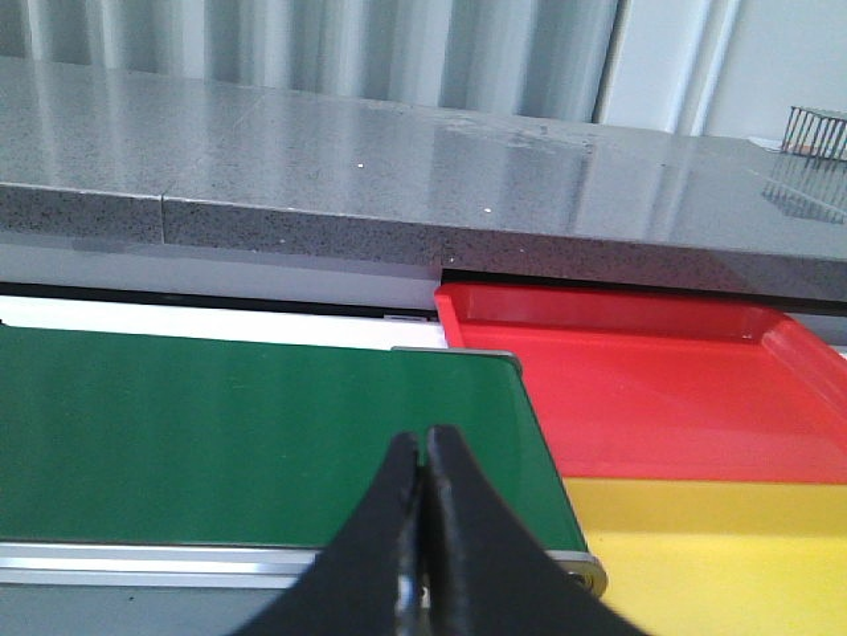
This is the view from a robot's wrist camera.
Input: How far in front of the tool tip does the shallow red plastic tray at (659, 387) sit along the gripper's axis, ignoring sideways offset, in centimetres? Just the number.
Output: 35.8
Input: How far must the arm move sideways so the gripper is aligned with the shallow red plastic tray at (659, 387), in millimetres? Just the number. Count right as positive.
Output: 181
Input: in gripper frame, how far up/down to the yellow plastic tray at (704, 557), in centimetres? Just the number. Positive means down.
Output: 18.3
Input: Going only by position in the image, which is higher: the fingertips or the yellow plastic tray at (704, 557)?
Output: The fingertips.
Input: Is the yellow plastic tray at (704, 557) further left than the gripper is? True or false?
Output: False.
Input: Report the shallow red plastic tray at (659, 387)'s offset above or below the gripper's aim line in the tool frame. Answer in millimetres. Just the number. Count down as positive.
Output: 170
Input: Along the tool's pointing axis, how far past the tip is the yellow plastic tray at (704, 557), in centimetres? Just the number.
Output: 18.8
